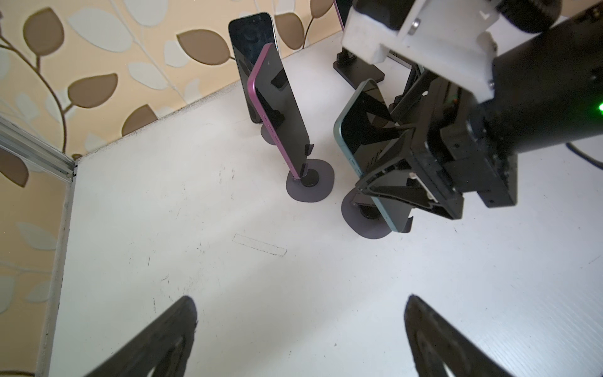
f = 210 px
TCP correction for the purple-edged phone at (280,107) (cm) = 2.0 to the left, 5.7 up
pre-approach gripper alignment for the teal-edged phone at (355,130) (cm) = 4.9 to the right, 4.7 up
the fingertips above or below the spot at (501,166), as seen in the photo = below
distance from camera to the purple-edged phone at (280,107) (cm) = 23.7
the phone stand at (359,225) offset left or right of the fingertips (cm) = 8.9 to the right
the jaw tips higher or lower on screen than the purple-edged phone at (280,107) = lower
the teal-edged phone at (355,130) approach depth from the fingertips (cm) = 12.0
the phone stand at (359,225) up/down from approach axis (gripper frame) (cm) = 9.7 down
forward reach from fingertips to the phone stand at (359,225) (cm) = 19.2
